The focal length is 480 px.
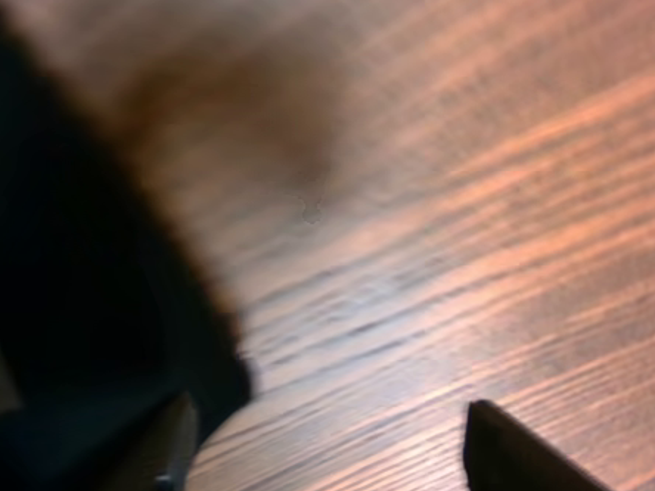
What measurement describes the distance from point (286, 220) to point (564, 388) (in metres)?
0.12

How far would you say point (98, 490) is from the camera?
2.31 inches

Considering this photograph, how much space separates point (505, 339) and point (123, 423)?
0.12 meters

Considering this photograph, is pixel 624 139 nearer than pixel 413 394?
Yes

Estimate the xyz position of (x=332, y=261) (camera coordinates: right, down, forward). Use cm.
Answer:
(0.1, 0.5, 13.5)

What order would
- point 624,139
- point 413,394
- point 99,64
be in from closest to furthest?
point 99,64 → point 624,139 → point 413,394

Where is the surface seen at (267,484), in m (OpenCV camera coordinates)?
(-0.021, 0.083, 0.164)

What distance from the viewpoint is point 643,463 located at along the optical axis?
194 millimetres

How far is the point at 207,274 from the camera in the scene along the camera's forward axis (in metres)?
0.13

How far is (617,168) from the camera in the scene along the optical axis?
5.45 inches

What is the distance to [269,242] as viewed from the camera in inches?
5.12

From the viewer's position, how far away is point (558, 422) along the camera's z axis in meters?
0.18

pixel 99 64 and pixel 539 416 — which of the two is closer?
pixel 99 64

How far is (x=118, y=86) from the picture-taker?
0.359 feet

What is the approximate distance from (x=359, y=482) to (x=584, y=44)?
156 mm

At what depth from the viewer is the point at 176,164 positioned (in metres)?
0.12

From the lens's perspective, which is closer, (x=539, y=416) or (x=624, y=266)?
(x=624, y=266)

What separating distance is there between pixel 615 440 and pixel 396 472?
9.0 cm

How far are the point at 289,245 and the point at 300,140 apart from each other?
2.9cm

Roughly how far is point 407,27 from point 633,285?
0.371ft

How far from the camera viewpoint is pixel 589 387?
17.2 centimetres

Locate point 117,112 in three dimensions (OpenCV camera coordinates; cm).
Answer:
(-4.9, -3.1, 11.1)

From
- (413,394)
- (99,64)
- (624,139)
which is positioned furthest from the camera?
(413,394)
